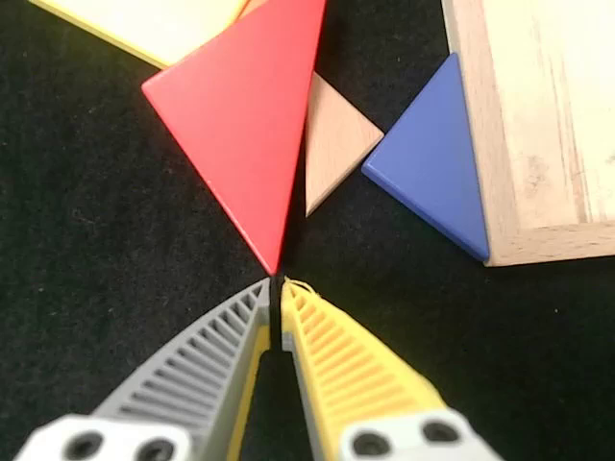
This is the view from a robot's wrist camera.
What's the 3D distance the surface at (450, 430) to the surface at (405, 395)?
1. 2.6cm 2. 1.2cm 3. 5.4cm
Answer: 2
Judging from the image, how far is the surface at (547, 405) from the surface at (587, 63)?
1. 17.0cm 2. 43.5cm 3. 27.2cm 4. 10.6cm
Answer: 4
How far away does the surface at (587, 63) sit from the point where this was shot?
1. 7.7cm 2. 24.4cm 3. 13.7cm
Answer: 3
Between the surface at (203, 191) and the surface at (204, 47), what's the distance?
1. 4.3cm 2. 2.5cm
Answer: 1
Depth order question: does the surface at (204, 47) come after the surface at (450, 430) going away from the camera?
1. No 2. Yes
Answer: 2
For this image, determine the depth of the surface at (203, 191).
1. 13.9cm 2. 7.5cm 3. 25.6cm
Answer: 1
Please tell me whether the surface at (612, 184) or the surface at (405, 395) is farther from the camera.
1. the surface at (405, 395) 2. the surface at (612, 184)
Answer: 2
